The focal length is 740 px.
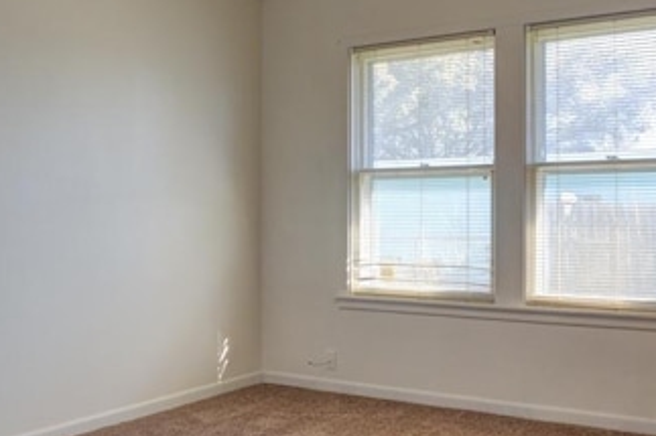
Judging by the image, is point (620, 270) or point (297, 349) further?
point (297, 349)

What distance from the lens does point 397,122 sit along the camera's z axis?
4304mm

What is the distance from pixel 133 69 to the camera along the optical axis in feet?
13.0

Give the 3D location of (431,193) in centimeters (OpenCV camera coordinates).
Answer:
(59, -14, 417)

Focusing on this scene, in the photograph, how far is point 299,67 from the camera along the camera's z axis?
4607mm

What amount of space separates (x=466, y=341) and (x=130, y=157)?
2.02 meters

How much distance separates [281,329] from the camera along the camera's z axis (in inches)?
185

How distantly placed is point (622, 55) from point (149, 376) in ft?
9.66

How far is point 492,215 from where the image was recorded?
3916 mm

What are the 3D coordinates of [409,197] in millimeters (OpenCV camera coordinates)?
(474, -118, 4266)

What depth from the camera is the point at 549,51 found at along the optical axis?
3756mm

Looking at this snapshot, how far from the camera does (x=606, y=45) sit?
11.7 feet

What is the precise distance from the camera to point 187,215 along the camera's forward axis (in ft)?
14.1

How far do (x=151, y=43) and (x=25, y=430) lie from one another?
2.01 metres

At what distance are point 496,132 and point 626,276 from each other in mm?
994

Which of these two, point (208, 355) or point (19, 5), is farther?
point (208, 355)

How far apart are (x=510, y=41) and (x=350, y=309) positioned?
1.78 m

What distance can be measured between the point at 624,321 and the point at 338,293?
1.68m

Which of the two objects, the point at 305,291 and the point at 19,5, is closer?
the point at 19,5

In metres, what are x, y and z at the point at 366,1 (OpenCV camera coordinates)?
(0.23, -1.28, 4.35)

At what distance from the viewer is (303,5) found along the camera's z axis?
4.60 metres
